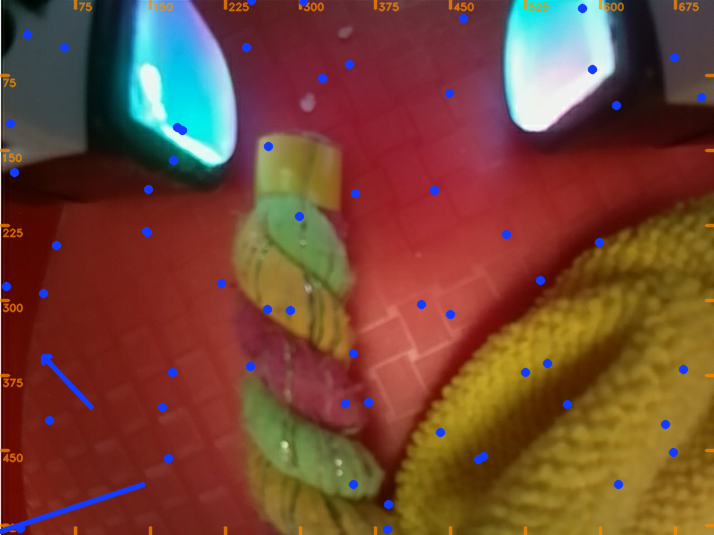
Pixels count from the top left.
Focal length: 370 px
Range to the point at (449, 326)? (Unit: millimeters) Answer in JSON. {"value_mm": 63}
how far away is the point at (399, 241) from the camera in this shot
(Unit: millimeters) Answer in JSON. {"value_mm": 64}
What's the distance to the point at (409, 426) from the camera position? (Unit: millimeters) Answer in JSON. {"value_mm": 64}
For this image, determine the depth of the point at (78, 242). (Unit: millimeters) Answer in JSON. {"value_mm": 68}
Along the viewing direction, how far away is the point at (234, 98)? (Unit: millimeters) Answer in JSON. {"value_mm": 67}
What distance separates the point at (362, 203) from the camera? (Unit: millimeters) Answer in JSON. {"value_mm": 65}
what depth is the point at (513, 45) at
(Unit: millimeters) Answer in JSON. {"value_mm": 61}
